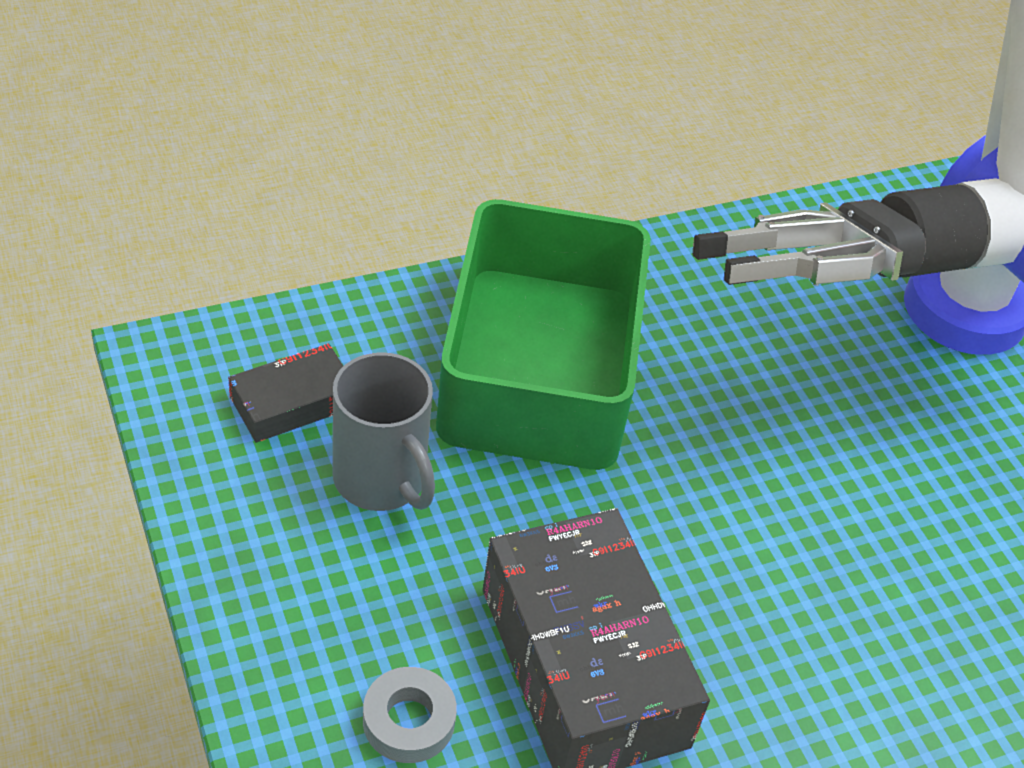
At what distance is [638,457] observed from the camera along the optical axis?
1.21m

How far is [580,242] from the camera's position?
1.30 meters

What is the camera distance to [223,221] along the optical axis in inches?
90.63

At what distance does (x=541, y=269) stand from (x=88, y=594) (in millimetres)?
834

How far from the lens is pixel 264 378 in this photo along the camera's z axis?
3.927ft

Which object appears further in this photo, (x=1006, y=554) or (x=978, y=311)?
(x=978, y=311)

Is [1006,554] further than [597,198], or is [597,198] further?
[597,198]

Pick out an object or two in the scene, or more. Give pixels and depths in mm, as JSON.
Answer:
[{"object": "mug", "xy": [382, 450], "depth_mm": 1097}, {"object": "box", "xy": [286, 392], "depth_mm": 1189}]

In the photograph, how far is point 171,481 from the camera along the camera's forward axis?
45.41 inches

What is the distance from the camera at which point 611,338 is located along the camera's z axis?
1.30 m

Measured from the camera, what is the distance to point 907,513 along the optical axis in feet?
3.94

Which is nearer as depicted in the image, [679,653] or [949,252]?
[679,653]

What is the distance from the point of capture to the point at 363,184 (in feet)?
7.84

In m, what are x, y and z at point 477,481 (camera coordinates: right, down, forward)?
(-0.028, 0.078, 1.182)

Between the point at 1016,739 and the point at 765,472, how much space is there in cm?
28.3

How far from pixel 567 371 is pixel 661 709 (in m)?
0.37

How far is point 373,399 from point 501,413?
101 mm

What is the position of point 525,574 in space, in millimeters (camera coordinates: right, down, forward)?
(10, 135, 1042)
